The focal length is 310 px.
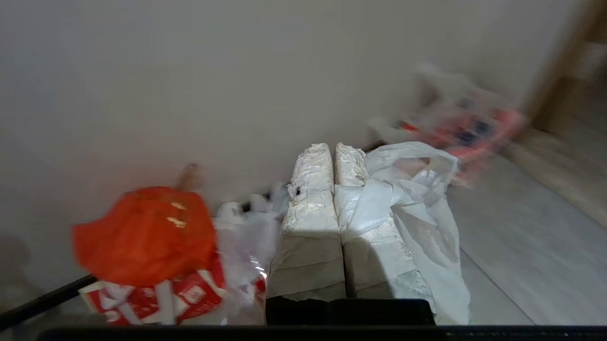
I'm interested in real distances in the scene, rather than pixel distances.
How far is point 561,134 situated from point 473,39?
499 millimetres

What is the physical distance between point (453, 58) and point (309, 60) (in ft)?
1.618

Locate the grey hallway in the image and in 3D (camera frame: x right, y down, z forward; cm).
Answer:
(530,256), at (57.3, 21.3, 77.2)

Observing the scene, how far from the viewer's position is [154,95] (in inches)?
22.67

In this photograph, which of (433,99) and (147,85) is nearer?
(147,85)

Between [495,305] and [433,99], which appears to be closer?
[495,305]

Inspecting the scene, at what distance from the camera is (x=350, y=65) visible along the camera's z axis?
29.38 inches

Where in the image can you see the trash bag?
(417, 208)

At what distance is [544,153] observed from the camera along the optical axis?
1006 millimetres

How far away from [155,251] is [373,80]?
0.650 metres

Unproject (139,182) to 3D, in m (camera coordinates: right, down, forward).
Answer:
(-0.364, 0.021, 0.676)

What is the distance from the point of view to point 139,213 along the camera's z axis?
0.582 meters

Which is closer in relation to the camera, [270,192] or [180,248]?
[180,248]

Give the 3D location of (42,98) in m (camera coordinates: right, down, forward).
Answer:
(-0.425, -0.121, 0.495)

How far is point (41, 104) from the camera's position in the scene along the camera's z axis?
0.499 meters

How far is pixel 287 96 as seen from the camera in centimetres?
71.9

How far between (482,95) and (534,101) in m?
0.374

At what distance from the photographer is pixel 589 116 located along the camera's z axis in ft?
3.460

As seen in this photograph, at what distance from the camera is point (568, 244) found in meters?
0.786
